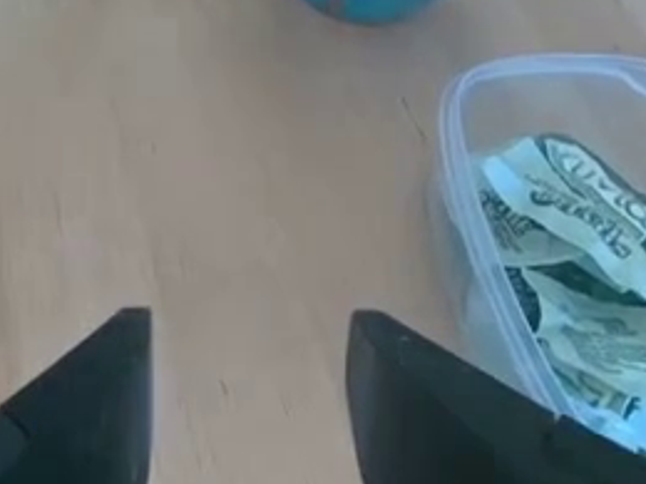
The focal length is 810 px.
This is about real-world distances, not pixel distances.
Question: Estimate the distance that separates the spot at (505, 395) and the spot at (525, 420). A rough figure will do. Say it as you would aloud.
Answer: six millimetres

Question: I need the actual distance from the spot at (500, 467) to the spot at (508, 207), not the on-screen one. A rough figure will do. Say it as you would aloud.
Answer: two hundred ten millimetres

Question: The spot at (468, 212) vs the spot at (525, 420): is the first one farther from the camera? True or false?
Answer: true

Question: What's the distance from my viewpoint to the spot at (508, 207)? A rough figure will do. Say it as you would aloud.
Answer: two hundred seventy-three millimetres

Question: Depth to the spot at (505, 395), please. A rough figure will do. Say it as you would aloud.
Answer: eighty-four millimetres

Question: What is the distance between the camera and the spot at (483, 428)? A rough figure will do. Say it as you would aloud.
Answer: seventy-five millimetres

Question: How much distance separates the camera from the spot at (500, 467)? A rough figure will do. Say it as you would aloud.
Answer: seventy millimetres

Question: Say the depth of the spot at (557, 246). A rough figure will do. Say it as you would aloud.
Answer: two hundred sixty-seven millimetres

